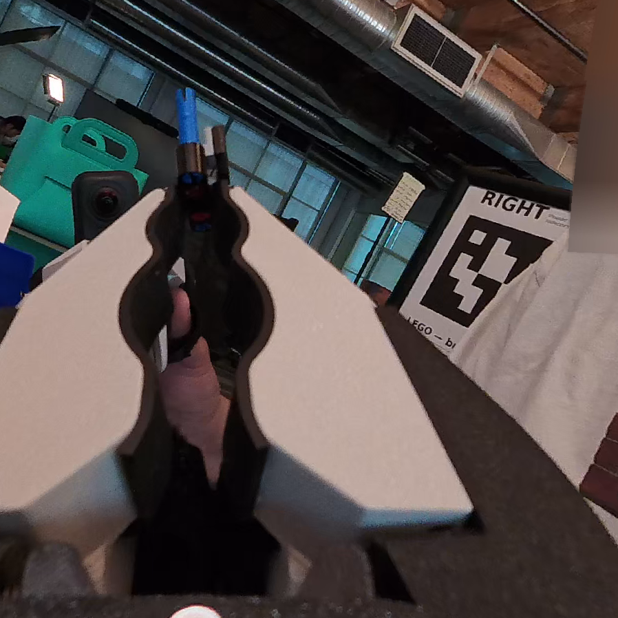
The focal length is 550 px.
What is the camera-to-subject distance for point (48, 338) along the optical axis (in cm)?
8.4

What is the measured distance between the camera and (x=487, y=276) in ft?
2.720

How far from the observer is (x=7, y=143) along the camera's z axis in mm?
3563

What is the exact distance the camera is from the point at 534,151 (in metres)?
4.786

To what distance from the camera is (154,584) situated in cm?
29.2

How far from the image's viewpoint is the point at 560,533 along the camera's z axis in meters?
0.072
